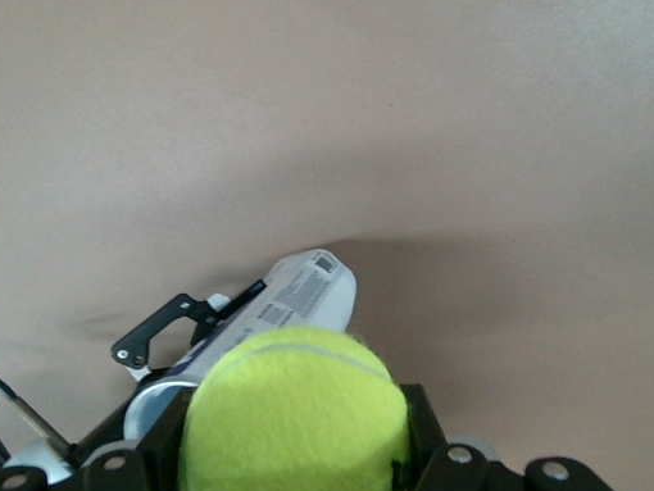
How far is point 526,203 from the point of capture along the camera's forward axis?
1.227 feet

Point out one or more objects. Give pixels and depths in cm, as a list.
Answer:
- can (257,317): 28.7 cm

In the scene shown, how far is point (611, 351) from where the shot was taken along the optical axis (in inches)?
15.30

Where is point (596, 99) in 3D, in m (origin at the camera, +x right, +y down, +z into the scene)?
(0.190, -0.103, 0.340)

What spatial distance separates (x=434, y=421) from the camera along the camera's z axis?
0.132 metres

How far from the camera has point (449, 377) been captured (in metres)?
0.432

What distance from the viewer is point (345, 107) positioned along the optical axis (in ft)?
1.279

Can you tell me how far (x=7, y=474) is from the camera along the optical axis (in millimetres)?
107

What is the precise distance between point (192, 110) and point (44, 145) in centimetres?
16.4

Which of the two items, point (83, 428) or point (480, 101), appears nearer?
point (480, 101)

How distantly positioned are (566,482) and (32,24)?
52.3 centimetres

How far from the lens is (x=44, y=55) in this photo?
0.445 meters

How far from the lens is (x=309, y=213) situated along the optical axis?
424 millimetres

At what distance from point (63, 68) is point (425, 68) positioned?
1.060 feet

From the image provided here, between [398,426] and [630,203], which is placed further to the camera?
[630,203]

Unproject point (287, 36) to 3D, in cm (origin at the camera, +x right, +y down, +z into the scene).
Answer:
(-3.1, -16.6, 38.6)

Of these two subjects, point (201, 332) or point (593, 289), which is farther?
point (593, 289)

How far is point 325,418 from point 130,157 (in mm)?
397
